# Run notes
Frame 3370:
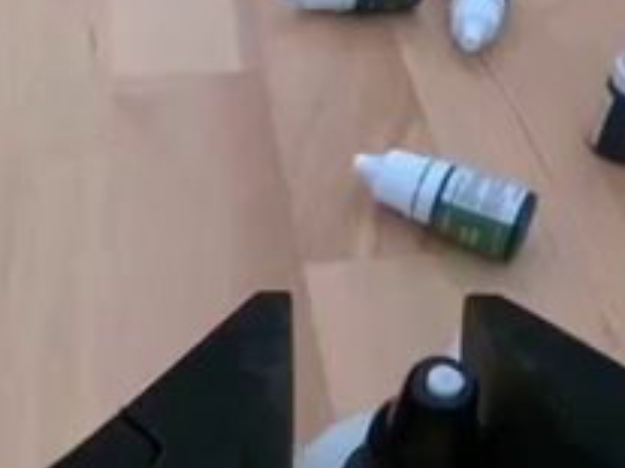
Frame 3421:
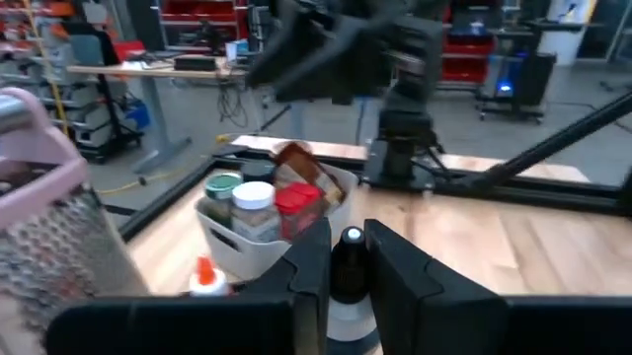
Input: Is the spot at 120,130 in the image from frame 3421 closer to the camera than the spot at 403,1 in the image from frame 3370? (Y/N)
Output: N
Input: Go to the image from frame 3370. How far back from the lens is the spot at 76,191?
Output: 0.265 metres
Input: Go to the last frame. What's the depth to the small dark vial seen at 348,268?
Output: 0.094 metres
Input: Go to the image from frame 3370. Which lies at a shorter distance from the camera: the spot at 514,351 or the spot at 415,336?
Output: The spot at 514,351
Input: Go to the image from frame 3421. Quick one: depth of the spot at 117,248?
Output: 0.292 metres
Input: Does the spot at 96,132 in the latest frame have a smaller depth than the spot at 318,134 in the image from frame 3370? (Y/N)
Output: N
